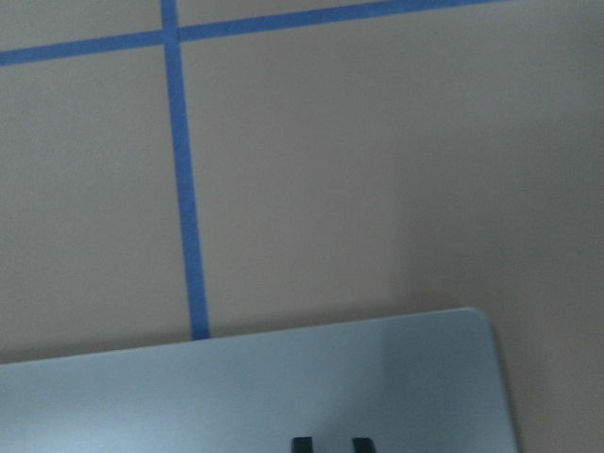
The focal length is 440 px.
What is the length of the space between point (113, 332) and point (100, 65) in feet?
0.527

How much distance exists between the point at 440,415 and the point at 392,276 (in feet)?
0.243

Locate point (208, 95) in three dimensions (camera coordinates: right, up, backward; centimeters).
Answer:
(-5.6, 7.9, -26.2)

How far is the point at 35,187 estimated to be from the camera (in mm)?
258

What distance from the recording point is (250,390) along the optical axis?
0.228m

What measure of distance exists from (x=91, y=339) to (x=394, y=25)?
0.832 feet

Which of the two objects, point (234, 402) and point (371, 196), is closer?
point (234, 402)

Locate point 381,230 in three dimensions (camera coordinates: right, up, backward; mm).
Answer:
(45, -1, -245)

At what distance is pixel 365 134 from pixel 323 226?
0.194ft

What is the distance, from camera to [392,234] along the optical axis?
0.804ft

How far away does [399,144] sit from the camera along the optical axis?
252 mm

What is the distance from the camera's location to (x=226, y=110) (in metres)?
0.260

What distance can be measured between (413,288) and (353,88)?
121 millimetres

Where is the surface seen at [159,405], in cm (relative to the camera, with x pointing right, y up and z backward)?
(-7.5, -9.3, -22.9)

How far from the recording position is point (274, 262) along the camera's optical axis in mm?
246

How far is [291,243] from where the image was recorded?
0.810 ft

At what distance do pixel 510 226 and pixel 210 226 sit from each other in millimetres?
167

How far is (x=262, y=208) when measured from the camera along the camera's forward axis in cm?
25.0

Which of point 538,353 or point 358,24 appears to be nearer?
point 538,353

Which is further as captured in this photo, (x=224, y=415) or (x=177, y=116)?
(x=177, y=116)

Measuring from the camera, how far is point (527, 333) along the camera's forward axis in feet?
0.767
